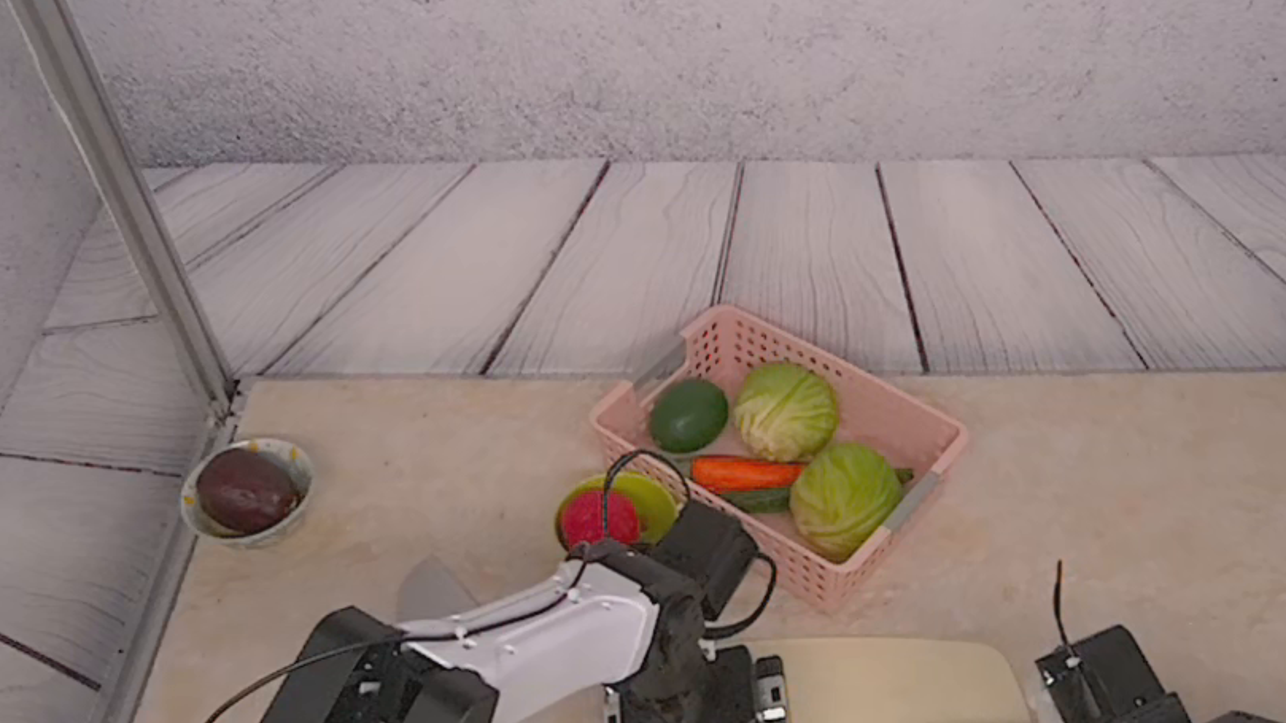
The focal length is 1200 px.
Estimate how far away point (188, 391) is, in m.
1.243
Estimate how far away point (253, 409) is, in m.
1.245
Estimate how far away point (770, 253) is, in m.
1.155
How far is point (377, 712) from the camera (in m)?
0.570
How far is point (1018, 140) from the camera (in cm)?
106.1
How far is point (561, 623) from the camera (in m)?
0.635
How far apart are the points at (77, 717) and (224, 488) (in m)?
0.226
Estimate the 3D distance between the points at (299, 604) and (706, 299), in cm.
48.1
